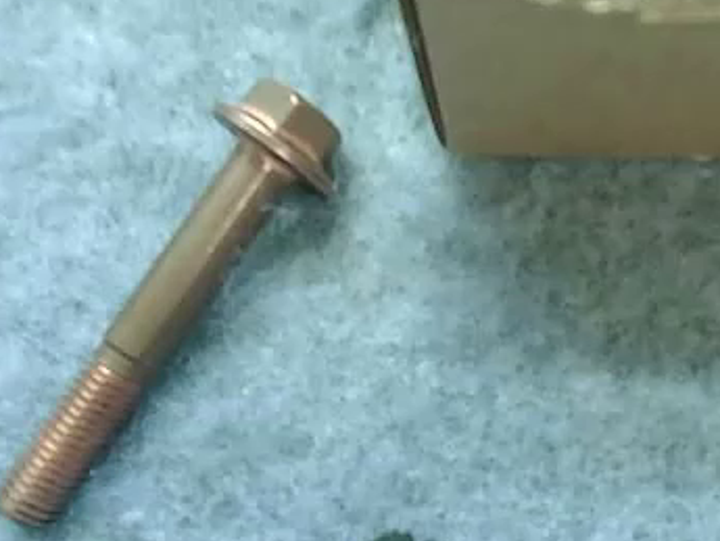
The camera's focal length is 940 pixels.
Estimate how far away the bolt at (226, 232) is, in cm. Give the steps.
Real size ≈ 6.1 cm
Opposite edges: (100, 456), (302, 98)
Size in the image = √((302 - 100)² + (456 - 98)²) = 411 px
Depth = focal length · real size / size in the image = 940 · 6.1 / 411 = 14.0 cm
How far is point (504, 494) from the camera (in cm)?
13.9
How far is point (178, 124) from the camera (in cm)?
15.0
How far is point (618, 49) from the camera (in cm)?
10.5
